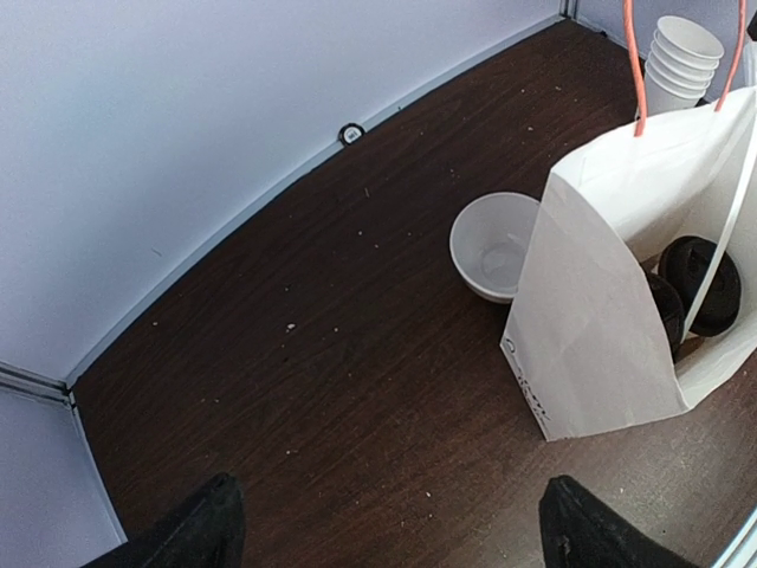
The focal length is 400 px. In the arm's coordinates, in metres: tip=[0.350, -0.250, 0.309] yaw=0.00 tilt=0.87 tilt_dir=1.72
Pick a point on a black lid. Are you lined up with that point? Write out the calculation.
Black lid: at (668, 304)
Going straight down, the gripper lands at: (446, 477)
Error right in the image: about 0.178 m
Error up in the image: about 0.105 m
Image right, in the arm's axes = (cos(yaw), sin(yaw)) = (cos(0.00), sin(0.00)) = (1.000, 0.000)
Image up, in the arm's axes = (-sin(yaw), cos(yaw)) = (0.000, 1.000)
Move = error right * image right + error up * image up = 0.178 * (1.000, 0.000) + 0.105 * (0.000, 1.000) = (0.178, 0.105) m
Goal = tip + move = (0.350, -0.250) + (0.178, 0.105) = (0.528, -0.145) m
Length of the move = sqrt(0.178^2 + 0.105^2) = 0.207 m
Lined up (within 0.02 m)? 0.207 >= 0.02, so no
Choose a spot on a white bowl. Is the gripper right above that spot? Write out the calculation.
White bowl: at (490, 237)
Going straight down, the gripper lands at: (446, 477)
Error right in the image: about 0.060 m
Error up in the image: about 0.241 m
Image right, in the arm's axes = (cos(yaw), sin(yaw)) = (cos(0.00), sin(0.00)) = (1.000, 0.000)
Image up, in the arm's axes = (-sin(yaw), cos(yaw)) = (0.000, 1.000)
Move = error right * image right + error up * image up = 0.060 * (1.000, 0.000) + 0.241 * (0.000, 1.000) = (0.060, 0.241) m
Goal = tip + move = (0.350, -0.250) + (0.060, 0.241) = (0.410, -0.009) m
Length of the move = sqrt(0.060^2 + 0.241^2) = 0.248 m
Lined up (within 0.02 m)? 0.248 >= 0.02, so no
